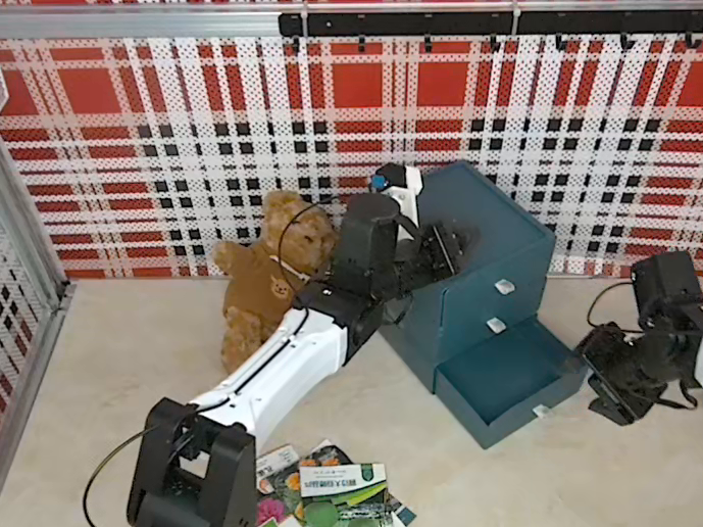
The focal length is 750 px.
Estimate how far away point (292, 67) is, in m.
0.992
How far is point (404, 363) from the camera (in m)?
1.132
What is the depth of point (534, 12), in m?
0.909
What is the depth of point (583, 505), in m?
0.979
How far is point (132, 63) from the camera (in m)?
0.981
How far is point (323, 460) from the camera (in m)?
1.013
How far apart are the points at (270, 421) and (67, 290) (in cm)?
76.3
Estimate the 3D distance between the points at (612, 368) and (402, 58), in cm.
49.1
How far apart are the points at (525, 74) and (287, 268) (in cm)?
43.3
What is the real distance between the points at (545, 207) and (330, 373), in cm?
61.5
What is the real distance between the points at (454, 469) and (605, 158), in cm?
51.6
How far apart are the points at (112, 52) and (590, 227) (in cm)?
76.2
